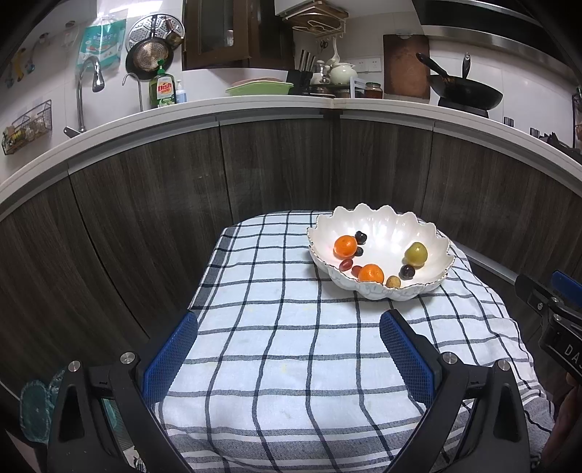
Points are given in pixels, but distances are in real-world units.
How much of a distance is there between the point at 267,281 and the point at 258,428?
0.836 feet

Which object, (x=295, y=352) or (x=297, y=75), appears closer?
(x=295, y=352)

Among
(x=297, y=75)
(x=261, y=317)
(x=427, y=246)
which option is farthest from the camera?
(x=297, y=75)

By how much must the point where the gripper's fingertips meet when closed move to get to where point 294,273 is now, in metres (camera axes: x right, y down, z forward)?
(0.013, 0.013, 0.283)

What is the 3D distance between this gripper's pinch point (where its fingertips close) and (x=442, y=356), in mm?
91

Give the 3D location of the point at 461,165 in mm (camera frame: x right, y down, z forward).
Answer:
(477, -224, 447)

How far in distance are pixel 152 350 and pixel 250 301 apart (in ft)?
0.96

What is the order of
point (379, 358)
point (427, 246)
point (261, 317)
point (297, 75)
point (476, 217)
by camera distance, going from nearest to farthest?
1. point (379, 358)
2. point (261, 317)
3. point (427, 246)
4. point (476, 217)
5. point (297, 75)

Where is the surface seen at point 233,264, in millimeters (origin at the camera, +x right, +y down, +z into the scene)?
(-108, 34, 439)

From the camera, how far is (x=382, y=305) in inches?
13.14

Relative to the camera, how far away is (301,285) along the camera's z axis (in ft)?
1.27

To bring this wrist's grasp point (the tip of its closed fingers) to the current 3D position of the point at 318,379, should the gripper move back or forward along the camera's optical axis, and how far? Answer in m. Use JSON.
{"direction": "forward", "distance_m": 0.106}

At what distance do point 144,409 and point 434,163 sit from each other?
72.2 centimetres

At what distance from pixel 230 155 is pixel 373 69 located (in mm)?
1057

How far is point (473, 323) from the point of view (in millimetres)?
259

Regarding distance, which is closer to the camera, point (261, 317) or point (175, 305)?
point (261, 317)

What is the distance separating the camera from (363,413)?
7.47 inches

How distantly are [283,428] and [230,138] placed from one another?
0.61 meters

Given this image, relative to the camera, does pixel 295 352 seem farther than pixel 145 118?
No

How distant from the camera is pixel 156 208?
1.555 ft

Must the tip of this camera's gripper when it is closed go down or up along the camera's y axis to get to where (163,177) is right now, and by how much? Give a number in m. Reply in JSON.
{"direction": "up", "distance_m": 0.201}

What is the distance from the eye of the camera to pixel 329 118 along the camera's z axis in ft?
2.35

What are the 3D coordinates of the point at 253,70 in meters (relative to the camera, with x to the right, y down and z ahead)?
(-0.187, -0.965, 0.929)

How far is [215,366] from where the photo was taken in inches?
9.97

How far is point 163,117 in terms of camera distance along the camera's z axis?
37.6 cm

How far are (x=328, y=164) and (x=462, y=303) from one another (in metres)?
0.68

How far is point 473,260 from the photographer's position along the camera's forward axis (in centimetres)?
50.7
